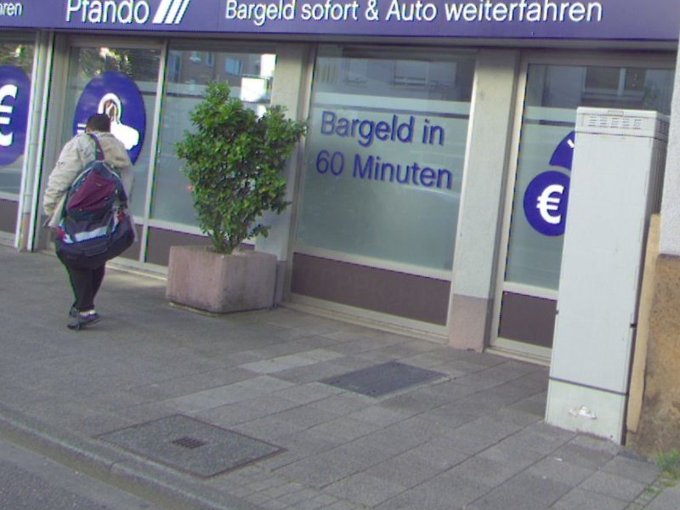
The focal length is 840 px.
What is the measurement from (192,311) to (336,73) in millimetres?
2610

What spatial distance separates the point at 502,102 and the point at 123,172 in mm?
3030

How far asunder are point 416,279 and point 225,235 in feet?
5.69

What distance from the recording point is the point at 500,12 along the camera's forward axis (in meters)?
6.20

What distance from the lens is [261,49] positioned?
9.44 meters

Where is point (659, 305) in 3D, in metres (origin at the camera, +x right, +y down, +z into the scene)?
(1.78, 0.28, 4.49)

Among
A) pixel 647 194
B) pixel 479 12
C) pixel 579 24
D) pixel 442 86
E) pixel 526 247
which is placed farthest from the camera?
pixel 442 86

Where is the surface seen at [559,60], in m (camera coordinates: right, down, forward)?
(1.74, -1.49, 6.44)

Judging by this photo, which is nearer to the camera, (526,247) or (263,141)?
(526,247)

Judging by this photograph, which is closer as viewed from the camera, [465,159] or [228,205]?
[465,159]

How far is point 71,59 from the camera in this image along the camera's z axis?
33.9 feet

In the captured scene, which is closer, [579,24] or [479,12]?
[579,24]

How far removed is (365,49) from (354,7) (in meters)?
0.99

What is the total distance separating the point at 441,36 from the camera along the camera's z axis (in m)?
6.51

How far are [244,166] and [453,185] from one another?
186 centimetres

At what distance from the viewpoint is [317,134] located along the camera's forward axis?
27.1ft

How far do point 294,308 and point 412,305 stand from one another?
1298 mm

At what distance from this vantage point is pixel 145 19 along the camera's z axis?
8.67 metres

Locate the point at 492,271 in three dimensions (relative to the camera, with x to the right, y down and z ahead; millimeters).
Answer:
(1246, 136, 6778)

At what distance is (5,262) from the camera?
981 centimetres

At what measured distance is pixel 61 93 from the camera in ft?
34.1

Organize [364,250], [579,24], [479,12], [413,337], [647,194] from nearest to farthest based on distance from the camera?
[647,194]
[579,24]
[479,12]
[413,337]
[364,250]

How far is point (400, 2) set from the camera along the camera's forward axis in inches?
266
